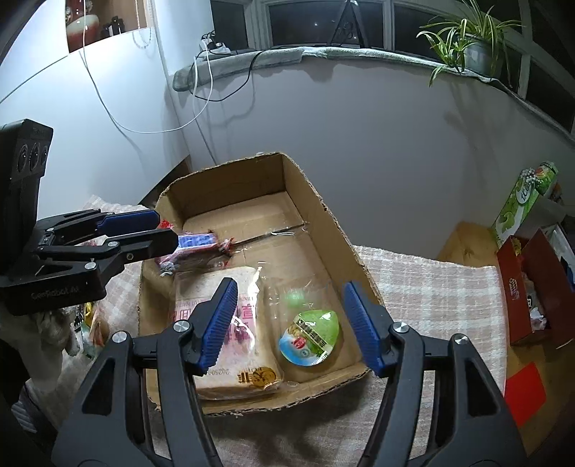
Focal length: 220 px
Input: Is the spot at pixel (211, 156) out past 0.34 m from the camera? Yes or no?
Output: yes
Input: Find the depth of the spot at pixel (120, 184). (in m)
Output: 0.486 m
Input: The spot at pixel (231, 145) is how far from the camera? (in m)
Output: 0.652 m
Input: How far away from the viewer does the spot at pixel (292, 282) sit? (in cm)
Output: 21.1 cm
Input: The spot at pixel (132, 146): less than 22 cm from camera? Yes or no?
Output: no
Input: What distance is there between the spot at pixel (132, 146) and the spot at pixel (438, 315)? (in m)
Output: 0.752 m
